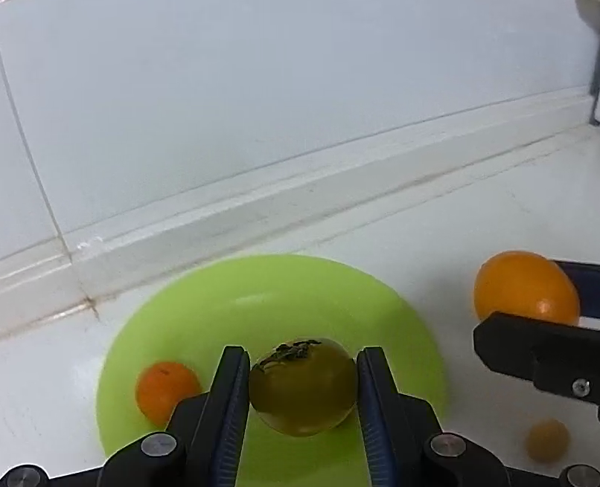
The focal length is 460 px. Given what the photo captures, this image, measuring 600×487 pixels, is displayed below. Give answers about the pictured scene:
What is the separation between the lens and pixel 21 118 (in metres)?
0.255

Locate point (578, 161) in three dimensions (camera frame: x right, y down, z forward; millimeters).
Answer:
(351, -103, 495)

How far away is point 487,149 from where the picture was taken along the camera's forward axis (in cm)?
48.7

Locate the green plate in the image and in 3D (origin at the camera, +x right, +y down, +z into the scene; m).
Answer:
(403,326), at (0.069, 0.055, 0.296)

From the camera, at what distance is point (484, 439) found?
0.244 metres

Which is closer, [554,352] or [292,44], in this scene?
[554,352]

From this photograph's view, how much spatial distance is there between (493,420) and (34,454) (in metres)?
0.297

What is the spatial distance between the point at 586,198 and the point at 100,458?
0.514 meters

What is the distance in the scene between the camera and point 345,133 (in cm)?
39.9

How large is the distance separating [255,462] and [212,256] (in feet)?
0.623

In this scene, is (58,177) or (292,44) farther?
(292,44)

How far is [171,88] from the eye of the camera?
0.985 feet

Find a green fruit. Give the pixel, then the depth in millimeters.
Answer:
(303, 388), 107 millimeters

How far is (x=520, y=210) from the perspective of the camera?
0.420 m

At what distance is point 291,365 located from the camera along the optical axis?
10.9 centimetres

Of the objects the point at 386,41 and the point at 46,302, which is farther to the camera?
the point at 386,41

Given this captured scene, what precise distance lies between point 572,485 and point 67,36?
0.317m

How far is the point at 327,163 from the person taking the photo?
40.5 centimetres

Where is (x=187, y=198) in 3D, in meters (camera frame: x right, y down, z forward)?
(-0.090, -0.036, 0.358)
